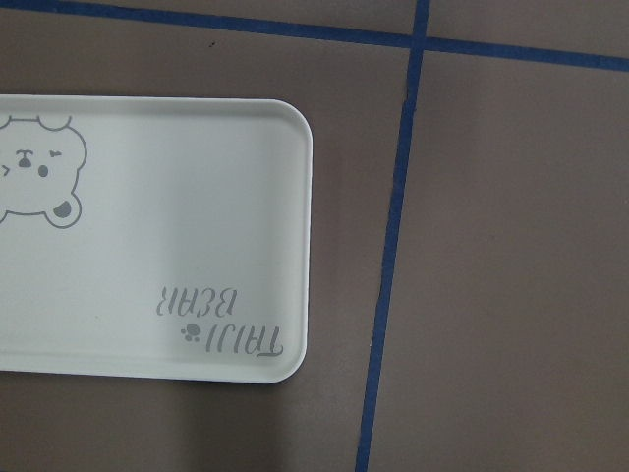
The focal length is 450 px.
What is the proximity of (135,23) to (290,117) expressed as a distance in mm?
144

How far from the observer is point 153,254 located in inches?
14.54

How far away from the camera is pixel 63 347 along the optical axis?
0.378 m

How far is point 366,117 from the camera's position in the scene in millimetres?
355

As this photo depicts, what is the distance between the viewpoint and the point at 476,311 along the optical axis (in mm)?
364

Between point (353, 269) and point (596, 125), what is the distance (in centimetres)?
21.8

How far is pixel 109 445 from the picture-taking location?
1.259ft

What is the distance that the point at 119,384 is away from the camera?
0.379 m

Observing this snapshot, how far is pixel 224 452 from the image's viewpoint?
38.0cm

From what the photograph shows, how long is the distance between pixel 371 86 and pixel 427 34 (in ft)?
0.188

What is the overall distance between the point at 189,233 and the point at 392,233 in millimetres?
163

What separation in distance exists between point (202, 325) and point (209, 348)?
0.020 metres

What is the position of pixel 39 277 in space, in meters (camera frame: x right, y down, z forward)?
(-0.228, 0.036, 0.374)

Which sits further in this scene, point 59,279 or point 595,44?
point 59,279

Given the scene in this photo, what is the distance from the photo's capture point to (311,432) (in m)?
0.376

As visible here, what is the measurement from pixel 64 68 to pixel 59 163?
0.076m

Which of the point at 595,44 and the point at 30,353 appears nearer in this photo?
the point at 595,44

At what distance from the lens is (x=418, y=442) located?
0.374 m

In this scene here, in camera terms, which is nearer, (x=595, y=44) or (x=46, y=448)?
(x=595, y=44)

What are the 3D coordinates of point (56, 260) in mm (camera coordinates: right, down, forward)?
(-213, 21, 373)

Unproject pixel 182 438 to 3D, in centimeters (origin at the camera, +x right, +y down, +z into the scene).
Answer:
(-11.2, 17.1, 38.1)
